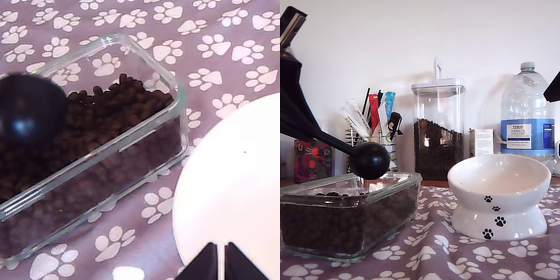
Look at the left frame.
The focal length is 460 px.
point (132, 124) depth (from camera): 340 millimeters
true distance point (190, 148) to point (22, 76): 140 millimeters
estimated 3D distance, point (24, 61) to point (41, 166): 208 millimeters
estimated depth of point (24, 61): 520 millimeters
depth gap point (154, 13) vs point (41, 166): 173 millimeters
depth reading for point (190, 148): 372 millimeters
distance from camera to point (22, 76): 300 millimeters
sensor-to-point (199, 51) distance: 455 millimeters
